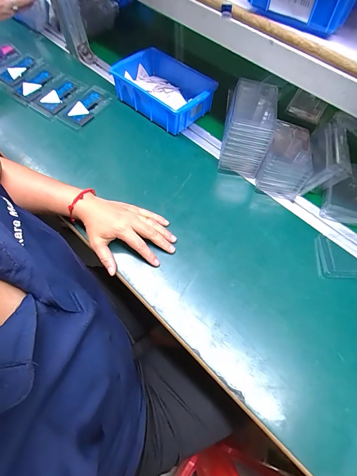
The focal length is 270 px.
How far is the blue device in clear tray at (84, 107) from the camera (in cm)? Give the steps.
Opposite edges: (66, 124), (105, 90)
Physical size: about 11.7 cm
Apparent size = sqrt((105 - 66)^2 + (124 - 90)^2) = 52 px
Depth = focal length * physical size / apparent size = 270 * 11.7 / 52 = 60.8 cm
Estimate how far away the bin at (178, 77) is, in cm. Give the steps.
Opposite edges: (115, 63), (206, 114)
Physical size: about 23.0 cm
Apparent size = sqrt((206 - 115)^2 + (114 - 63)^2) = 104 px
Depth = focal length * physical size / apparent size = 270 * 23.0 / 104 = 59.7 cm
